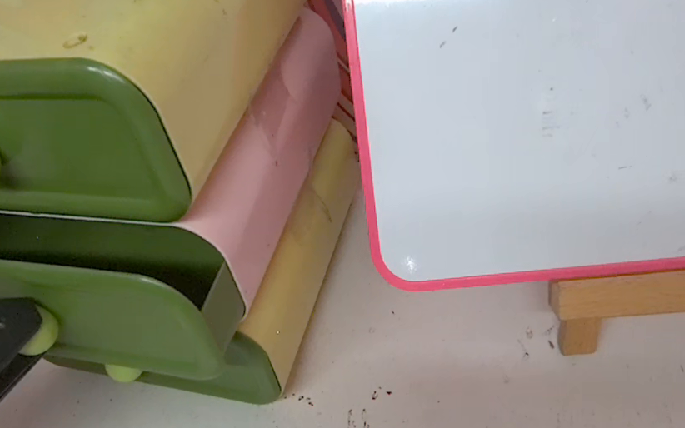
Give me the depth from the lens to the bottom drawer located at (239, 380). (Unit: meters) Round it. 0.33 m from the camera.
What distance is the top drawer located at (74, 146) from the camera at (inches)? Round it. 9 in or so.
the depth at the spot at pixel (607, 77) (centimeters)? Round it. Close to 30 cm.
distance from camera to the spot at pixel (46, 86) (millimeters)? About 214 mm.
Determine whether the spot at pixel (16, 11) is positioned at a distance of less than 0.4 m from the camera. Yes.
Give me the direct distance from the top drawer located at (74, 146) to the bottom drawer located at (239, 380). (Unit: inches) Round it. Roughly 6 in.
